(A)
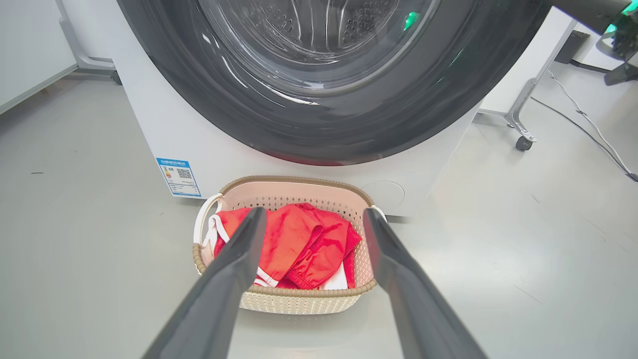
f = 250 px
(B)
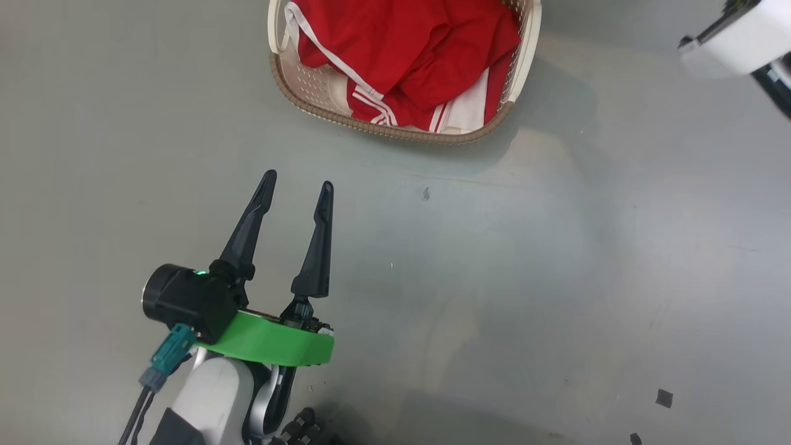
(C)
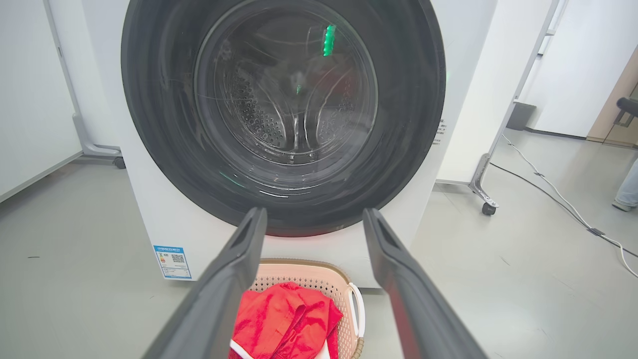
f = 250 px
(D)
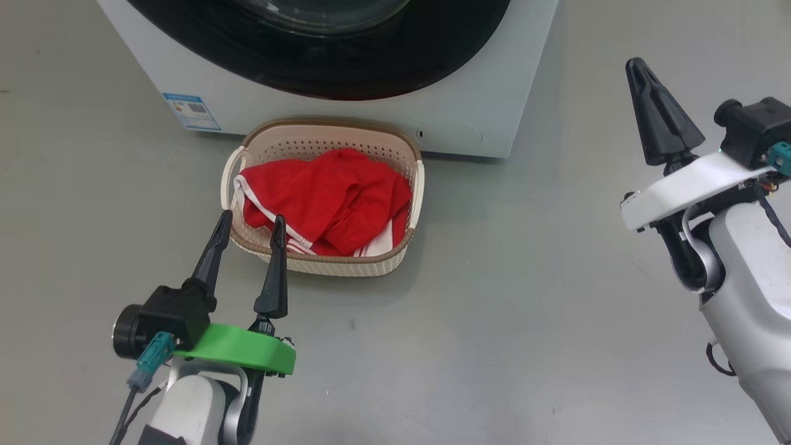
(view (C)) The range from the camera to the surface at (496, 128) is 40 inches.
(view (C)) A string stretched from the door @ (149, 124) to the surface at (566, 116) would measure 152 inches.
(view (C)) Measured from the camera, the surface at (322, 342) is 17 inches away.
